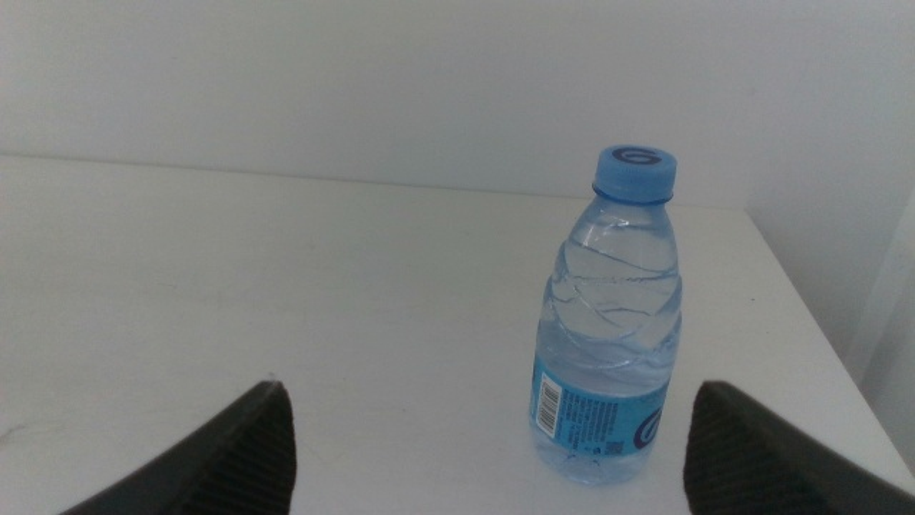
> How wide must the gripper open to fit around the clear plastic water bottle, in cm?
5.9cm
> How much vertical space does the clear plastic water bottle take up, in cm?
16.2cm
